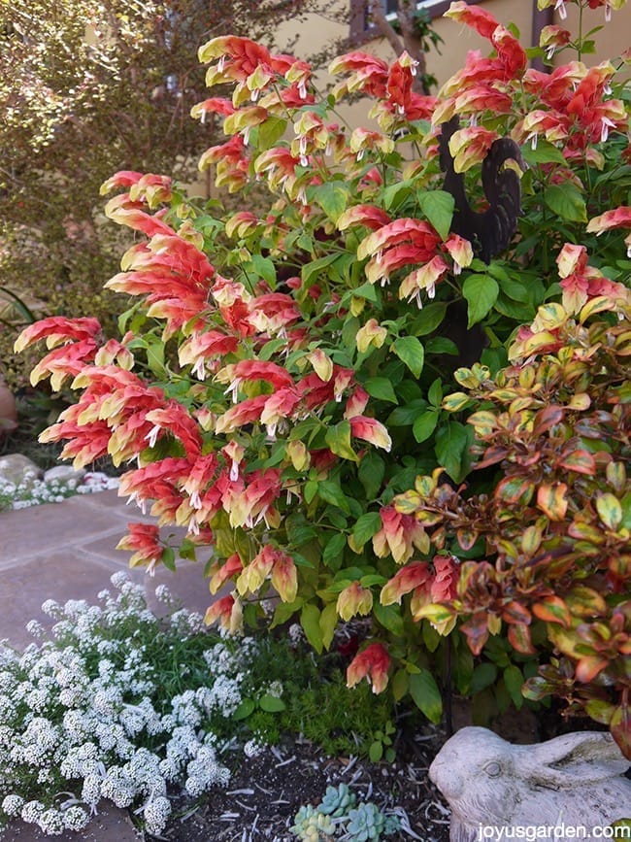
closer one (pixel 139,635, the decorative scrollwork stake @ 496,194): decorative scrollwork stake @ 496,194
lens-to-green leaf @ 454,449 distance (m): 1.66
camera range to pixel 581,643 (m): 1.26
